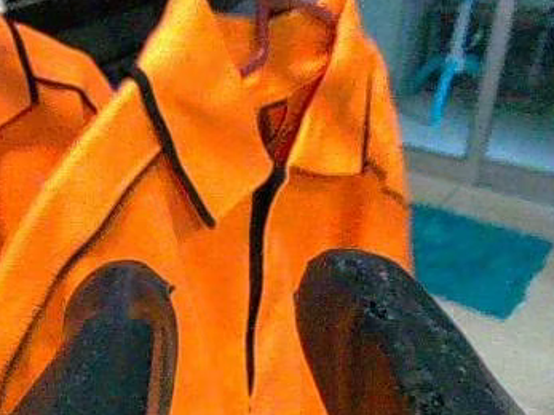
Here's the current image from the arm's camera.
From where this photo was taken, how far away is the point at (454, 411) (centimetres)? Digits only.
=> 6.4
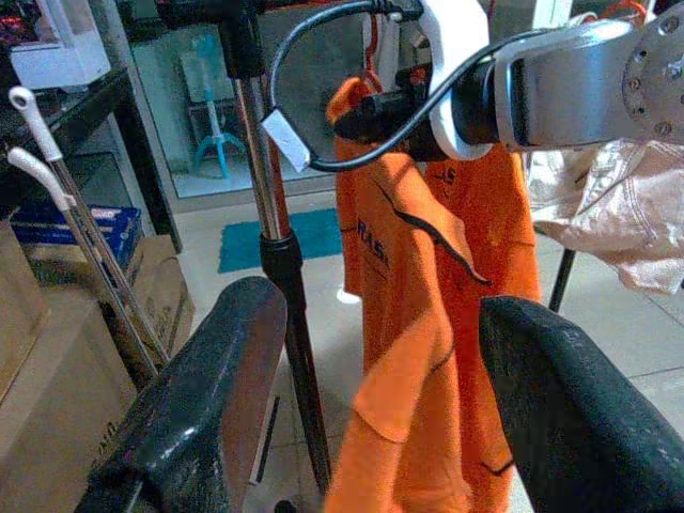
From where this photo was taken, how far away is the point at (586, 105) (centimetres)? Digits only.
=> 20.5
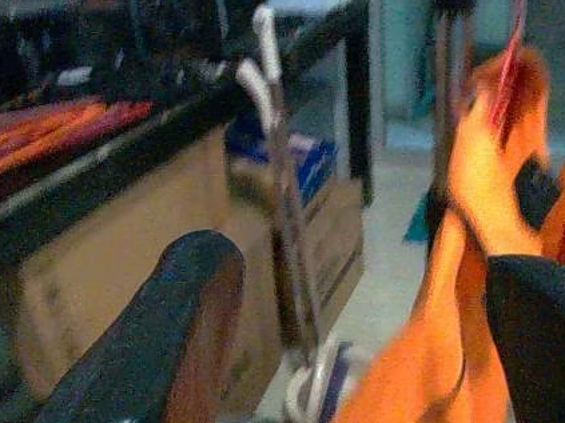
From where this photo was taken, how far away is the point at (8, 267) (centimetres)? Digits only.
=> 60.3
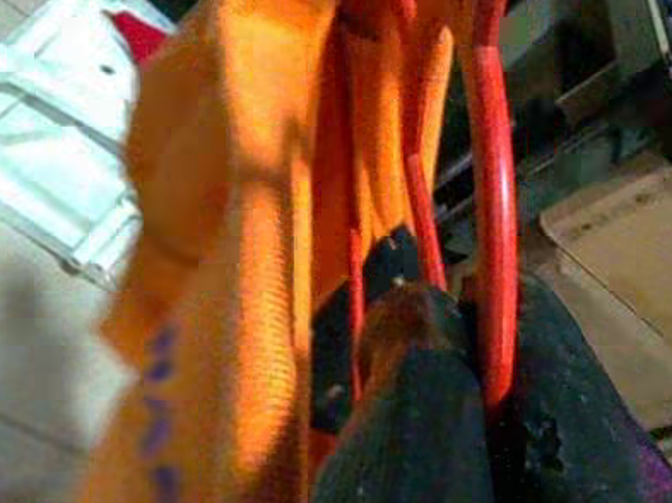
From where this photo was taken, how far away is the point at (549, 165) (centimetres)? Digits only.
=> 88.1
